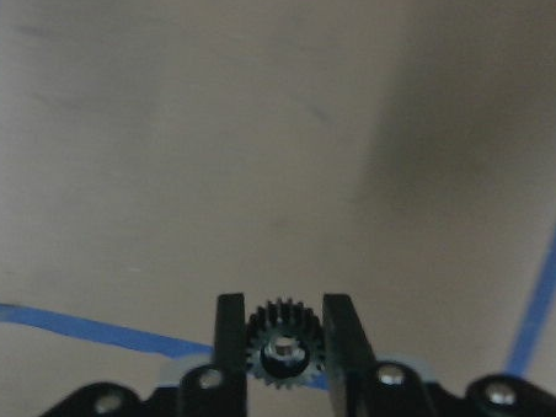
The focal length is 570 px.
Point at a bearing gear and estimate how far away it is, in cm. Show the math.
Location: (285, 357)
Opposite edges: (285, 300), (285, 386)
Apparent span = 386 - 300 = 86 px
Actual span ~ 2.1 cm
Distance from the camera = focal length * actual span / apparent span = 570 * 2.1 / 86 = 13.9 cm
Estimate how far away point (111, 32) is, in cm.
21.3
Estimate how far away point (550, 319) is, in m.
0.24
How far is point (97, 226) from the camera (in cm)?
23.3
